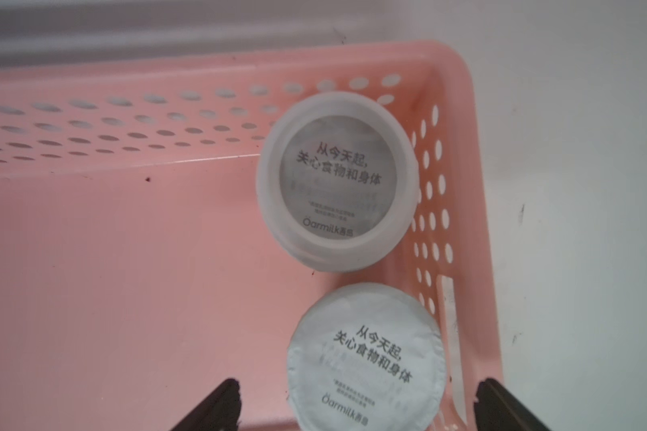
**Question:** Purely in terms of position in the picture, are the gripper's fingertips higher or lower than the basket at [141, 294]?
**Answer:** Lower

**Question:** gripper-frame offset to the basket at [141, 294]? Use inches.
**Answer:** Left by 5.6 in; down by 0.8 in; forward by 3.1 in

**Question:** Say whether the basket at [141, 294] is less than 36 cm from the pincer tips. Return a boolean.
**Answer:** True

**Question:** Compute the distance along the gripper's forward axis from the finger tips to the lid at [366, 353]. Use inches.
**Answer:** Approximately 0.6 in

